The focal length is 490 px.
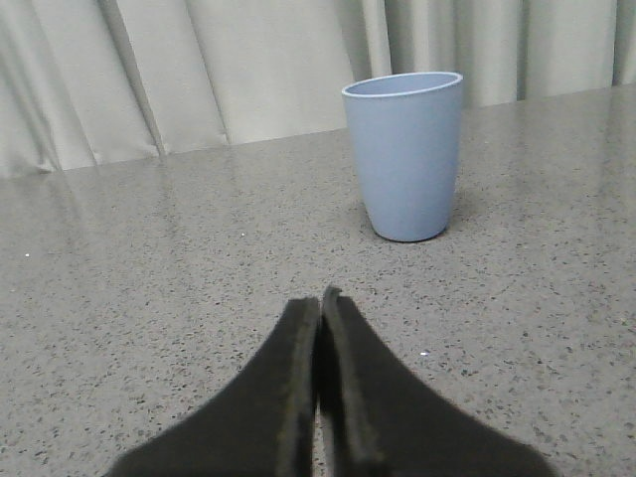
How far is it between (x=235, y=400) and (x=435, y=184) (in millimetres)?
265

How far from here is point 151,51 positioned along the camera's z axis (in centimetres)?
59.9

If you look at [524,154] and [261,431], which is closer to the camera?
[261,431]

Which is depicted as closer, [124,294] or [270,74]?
[124,294]

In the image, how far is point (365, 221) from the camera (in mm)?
384

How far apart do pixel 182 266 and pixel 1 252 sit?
19.0 centimetres

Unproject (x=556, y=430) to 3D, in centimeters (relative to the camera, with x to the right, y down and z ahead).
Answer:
(8.9, 8.1, 18.5)

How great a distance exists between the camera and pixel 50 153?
658mm

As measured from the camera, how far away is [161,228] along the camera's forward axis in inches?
16.84

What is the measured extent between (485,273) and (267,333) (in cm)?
13.3

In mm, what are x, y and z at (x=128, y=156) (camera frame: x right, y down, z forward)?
(-256, -81, 659)

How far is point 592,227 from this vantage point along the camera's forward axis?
0.325 m

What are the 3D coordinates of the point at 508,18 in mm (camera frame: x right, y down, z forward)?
(248, -259, 643)

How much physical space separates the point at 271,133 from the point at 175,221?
26.8 centimetres

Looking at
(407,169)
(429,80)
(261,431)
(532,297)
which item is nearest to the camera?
(261,431)

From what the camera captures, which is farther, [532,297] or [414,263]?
[414,263]

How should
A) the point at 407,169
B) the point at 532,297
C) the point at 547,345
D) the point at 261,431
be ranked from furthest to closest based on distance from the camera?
the point at 407,169 > the point at 532,297 > the point at 547,345 > the point at 261,431

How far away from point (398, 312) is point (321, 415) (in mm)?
166

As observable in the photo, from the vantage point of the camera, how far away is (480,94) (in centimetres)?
69.0

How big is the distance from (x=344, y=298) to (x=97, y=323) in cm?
23.2

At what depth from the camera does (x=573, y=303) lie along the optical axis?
25.3cm

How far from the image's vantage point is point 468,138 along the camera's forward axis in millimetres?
549

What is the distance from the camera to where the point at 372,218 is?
0.350 metres
